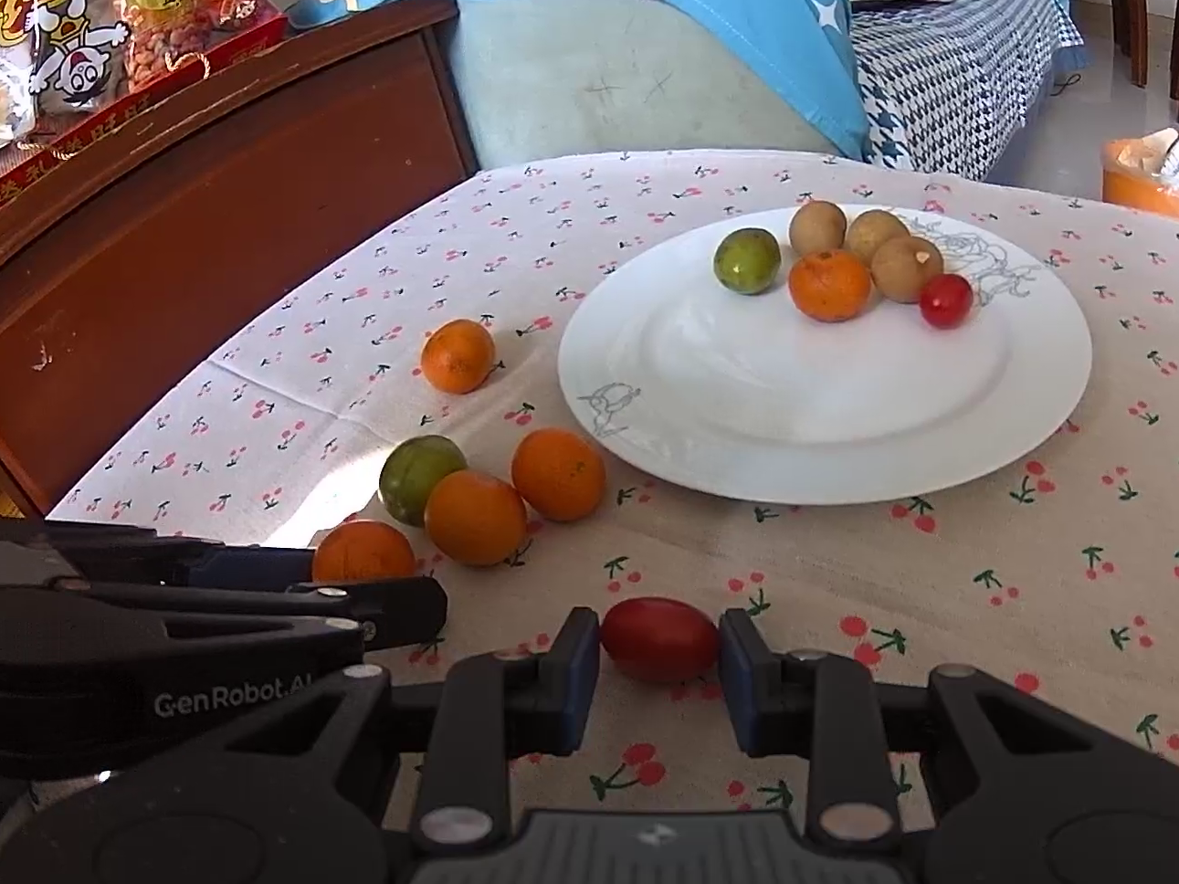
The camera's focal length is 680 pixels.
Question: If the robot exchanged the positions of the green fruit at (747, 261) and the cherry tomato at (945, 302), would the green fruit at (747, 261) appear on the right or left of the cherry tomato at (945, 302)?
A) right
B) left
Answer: A

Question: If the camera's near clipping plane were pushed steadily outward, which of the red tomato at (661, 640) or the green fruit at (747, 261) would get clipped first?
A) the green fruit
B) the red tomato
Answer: B

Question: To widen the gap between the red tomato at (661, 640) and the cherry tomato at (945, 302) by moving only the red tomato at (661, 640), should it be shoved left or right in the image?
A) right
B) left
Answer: B

